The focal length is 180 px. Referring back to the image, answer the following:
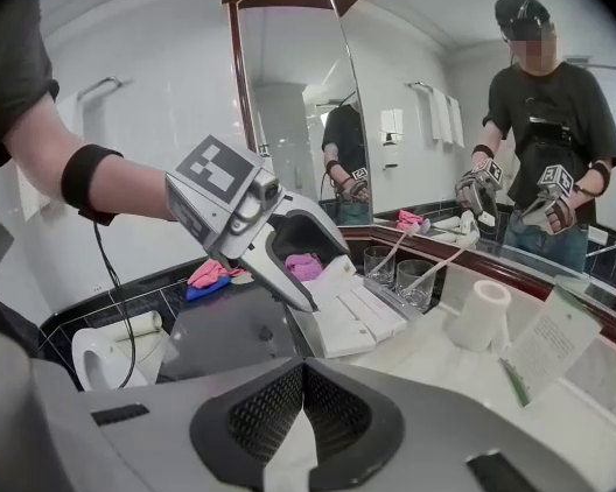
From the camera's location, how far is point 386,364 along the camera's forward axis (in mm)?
213

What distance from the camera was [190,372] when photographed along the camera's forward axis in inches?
9.40

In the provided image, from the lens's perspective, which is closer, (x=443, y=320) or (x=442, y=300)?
(x=443, y=320)

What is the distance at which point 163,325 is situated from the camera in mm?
580

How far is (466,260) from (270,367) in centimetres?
35.1

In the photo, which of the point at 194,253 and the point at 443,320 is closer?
the point at 443,320

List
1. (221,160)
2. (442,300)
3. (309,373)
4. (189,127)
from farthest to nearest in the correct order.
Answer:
1. (189,127)
2. (442,300)
3. (221,160)
4. (309,373)

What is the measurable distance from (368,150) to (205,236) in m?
0.460

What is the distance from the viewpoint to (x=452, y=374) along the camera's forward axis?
6.80 inches

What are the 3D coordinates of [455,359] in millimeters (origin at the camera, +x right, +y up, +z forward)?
(235, -171, 193)

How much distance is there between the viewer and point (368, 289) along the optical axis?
342 mm

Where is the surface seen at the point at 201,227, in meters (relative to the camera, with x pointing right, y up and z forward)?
(-0.089, 0.017, 0.135)

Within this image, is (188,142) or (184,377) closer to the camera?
(184,377)

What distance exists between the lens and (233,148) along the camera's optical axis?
0.489ft

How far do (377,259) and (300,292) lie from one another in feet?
0.997

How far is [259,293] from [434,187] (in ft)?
4.178

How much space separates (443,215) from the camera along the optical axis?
3.808 feet

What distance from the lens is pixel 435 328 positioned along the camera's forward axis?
26.4cm

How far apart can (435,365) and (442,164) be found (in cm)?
136.3

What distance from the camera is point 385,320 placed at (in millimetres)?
247

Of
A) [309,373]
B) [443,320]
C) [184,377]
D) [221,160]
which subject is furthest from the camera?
[443,320]

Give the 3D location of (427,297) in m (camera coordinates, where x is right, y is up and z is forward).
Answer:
(0.243, -0.100, 0.307)

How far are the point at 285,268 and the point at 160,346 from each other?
724 mm
